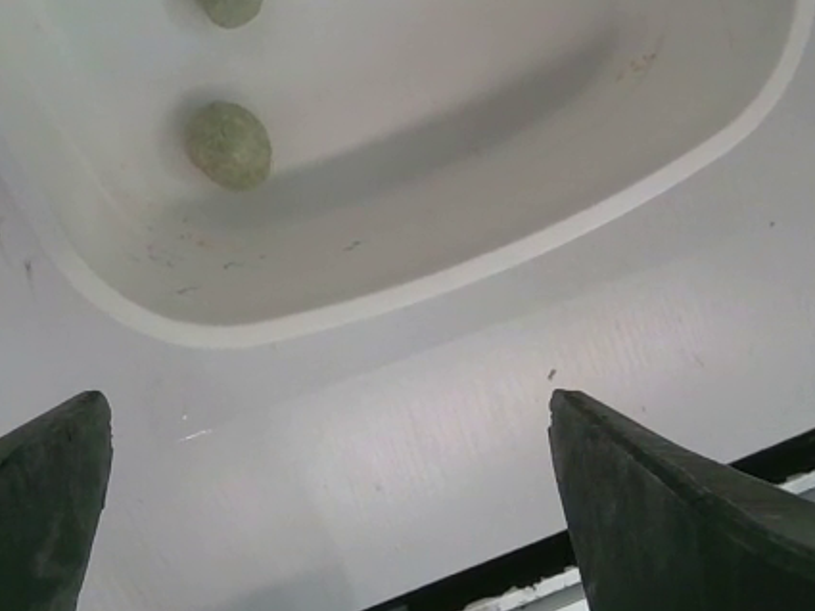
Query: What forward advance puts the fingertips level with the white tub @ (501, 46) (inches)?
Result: 8.1 inches
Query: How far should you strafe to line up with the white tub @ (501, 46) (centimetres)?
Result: right 7.2 centimetres
